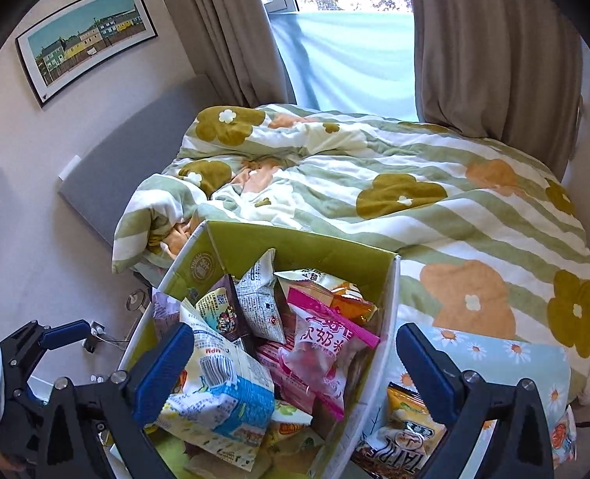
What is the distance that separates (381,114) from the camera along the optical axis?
1.112m

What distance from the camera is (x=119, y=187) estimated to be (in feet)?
2.695

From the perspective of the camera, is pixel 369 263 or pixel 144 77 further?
pixel 144 77

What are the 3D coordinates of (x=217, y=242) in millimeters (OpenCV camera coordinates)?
(-102, 4, 305)

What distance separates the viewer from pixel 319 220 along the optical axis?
614 mm

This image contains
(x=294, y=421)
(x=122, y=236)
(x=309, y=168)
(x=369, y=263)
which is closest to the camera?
(x=294, y=421)

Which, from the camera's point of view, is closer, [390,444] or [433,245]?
[390,444]

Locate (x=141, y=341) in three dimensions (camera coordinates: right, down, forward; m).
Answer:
(-0.174, 0.111, 0.212)

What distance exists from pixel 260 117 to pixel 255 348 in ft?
3.080

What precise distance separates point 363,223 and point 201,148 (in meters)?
0.725

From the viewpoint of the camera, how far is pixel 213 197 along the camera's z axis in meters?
0.797

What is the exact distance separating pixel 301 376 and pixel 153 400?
0.500 feet

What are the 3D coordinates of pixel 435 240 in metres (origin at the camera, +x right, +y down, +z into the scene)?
(0.344, -0.003, 0.517)

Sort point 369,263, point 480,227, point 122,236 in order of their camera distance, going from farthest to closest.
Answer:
point 122,236 > point 480,227 > point 369,263

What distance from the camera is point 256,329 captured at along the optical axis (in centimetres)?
22.9

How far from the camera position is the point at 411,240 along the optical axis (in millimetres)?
520

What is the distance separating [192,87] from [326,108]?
2.607ft

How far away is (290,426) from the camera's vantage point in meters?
0.147

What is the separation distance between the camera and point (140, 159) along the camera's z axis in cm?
89.8

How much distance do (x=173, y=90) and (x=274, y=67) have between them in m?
0.562

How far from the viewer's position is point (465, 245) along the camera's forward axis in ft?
1.637

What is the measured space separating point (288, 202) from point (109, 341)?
1095 mm

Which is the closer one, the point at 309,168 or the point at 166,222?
the point at 166,222
